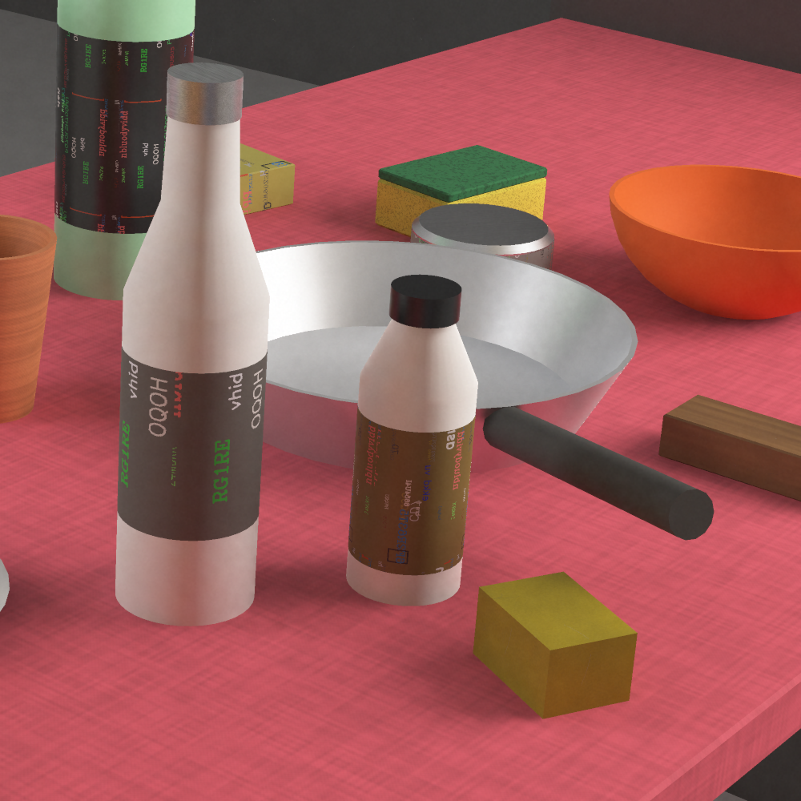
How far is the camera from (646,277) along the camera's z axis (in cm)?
139.5

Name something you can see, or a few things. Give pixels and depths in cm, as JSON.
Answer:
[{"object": "block", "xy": [554, 644], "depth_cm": 94.3}, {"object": "bottle", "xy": [193, 374], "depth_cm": 95.6}]

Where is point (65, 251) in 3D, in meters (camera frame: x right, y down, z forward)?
(-0.190, -0.085, 1.351)

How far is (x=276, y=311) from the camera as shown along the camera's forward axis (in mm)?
1305

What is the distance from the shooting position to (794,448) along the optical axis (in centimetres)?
116.2

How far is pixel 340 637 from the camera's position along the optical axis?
1.001 metres

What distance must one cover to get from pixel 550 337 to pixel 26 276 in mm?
302

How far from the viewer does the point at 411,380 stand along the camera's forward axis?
995 mm

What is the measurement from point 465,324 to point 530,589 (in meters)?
0.360

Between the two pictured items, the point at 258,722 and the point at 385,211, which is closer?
the point at 258,722

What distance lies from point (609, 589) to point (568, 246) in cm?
46.8

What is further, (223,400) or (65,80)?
(65,80)

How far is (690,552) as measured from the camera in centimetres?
110.0

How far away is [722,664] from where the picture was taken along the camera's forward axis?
1003 mm

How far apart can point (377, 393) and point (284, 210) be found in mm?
535

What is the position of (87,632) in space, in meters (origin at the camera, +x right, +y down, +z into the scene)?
(-0.130, 0.096, 0.990)

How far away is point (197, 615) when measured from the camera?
1.000 m

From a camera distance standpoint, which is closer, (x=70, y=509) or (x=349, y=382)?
(x=70, y=509)
